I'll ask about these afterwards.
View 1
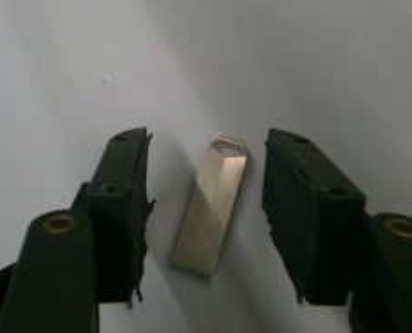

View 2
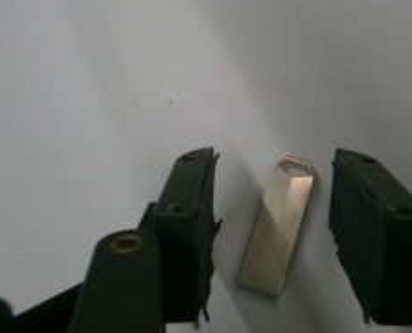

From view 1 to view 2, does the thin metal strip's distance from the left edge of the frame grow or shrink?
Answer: grow
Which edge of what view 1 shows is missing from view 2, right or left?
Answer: right
